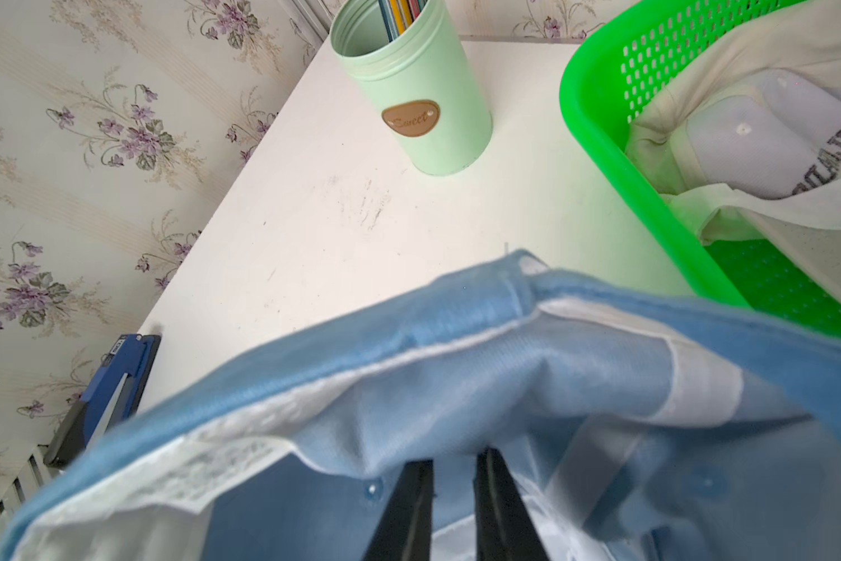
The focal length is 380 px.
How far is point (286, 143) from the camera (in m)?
0.573
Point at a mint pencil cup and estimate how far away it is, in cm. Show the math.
Pixel: (415, 79)
Edge pixels: (366, 95), (465, 55)
Apparent span = √((465 - 366)² + (95 - 55)²) = 107 px
Real span ≈ 9.6 cm
Depth = focal length × real span / apparent span = 380 × 9.6 / 107 = 34.1 cm
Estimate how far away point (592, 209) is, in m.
0.342
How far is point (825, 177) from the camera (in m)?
0.241
